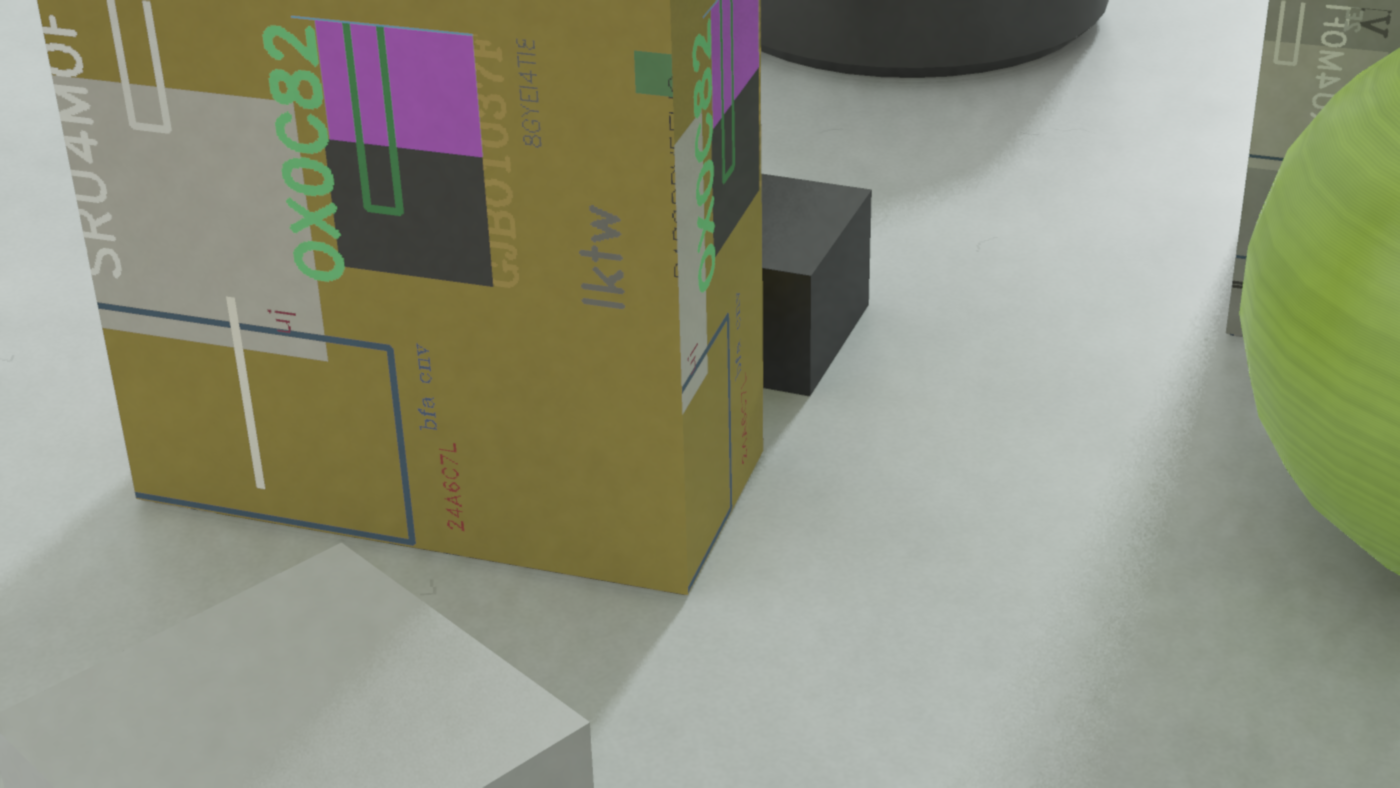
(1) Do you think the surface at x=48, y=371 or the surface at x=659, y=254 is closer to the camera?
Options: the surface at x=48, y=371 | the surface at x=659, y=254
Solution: the surface at x=659, y=254
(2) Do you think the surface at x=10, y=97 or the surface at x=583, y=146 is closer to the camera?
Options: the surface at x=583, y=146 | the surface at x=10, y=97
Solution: the surface at x=583, y=146
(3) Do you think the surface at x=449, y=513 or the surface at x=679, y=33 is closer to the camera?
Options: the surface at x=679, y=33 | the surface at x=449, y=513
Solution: the surface at x=679, y=33
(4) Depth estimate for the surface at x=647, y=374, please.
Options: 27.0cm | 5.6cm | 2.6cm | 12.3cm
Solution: 27.0cm
